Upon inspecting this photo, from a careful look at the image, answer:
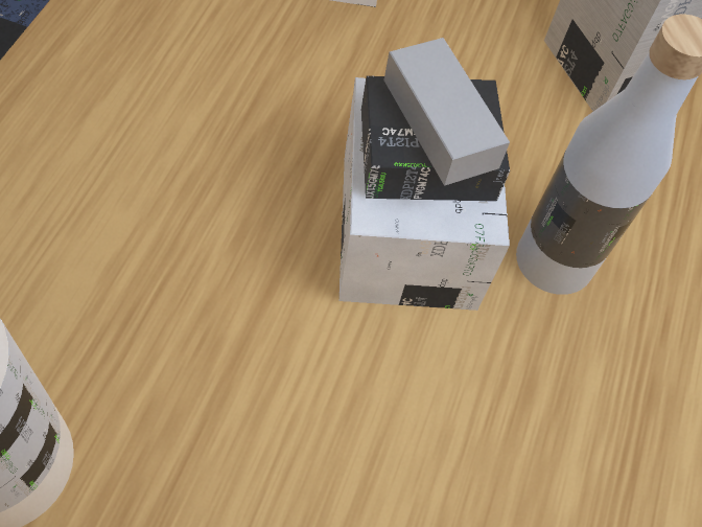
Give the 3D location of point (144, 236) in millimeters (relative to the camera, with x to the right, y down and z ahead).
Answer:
(-152, -20, 608)

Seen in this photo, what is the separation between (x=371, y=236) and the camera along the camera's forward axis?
519 mm

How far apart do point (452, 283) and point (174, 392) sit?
0.201m

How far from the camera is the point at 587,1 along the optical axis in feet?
2.196

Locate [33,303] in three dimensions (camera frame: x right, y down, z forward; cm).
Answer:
(-22.0, 2.8, 57.4)

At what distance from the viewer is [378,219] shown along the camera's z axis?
524 millimetres

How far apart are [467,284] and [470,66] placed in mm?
241

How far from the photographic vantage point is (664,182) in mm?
677

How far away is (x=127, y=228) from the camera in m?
0.610

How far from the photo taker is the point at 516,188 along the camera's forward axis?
66.0 cm

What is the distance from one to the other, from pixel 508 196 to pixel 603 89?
0.412 feet

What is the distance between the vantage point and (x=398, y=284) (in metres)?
0.572

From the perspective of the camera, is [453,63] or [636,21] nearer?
[453,63]

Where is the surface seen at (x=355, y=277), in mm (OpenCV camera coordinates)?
(3, 10, 564)

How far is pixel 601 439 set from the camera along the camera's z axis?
56.2 centimetres

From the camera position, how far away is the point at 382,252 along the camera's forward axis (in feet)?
1.754

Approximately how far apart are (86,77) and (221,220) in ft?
0.586

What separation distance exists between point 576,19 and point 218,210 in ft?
1.101

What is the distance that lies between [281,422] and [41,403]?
160 mm
